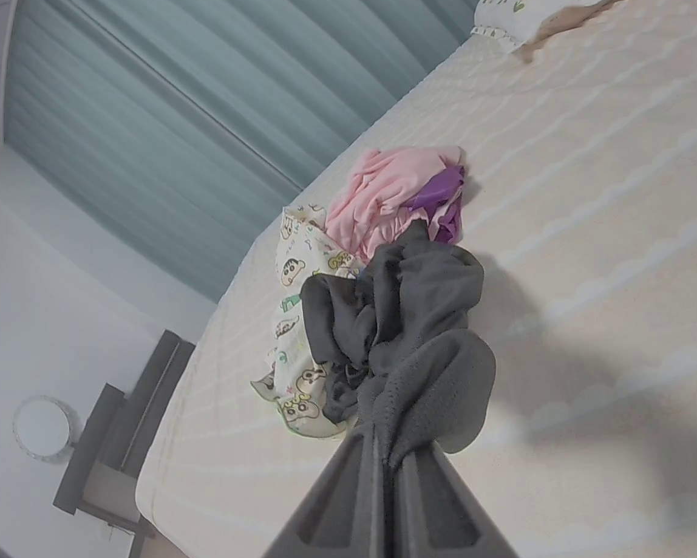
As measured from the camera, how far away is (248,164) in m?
1.830

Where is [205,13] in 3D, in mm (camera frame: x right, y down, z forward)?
(-752, -1310, 1206)

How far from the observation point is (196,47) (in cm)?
134.0

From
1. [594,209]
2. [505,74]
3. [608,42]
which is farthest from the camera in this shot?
[505,74]

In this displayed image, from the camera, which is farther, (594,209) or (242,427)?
(242,427)

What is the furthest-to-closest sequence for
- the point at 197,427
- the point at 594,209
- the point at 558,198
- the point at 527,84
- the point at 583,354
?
1. the point at 197,427
2. the point at 527,84
3. the point at 558,198
4. the point at 594,209
5. the point at 583,354

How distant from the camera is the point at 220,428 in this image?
0.606 m

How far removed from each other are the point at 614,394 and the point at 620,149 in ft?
0.740

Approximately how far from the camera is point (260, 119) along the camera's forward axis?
5.288ft

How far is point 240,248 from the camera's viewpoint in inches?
93.66

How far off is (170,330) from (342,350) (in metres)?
2.773

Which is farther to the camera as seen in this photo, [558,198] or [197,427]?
[197,427]

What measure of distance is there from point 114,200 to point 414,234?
2.810 m

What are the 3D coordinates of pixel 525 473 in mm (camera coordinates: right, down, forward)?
(107, 123, 160)

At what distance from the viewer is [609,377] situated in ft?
0.489

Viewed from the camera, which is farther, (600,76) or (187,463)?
(187,463)

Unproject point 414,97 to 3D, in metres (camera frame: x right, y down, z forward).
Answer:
(0.221, -0.625, 0.970)

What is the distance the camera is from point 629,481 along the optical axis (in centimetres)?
10.9

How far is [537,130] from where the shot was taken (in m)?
0.329

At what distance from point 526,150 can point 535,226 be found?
133 millimetres

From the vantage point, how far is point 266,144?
5.634ft

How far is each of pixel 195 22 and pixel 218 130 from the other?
61.9cm

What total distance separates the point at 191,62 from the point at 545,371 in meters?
1.996
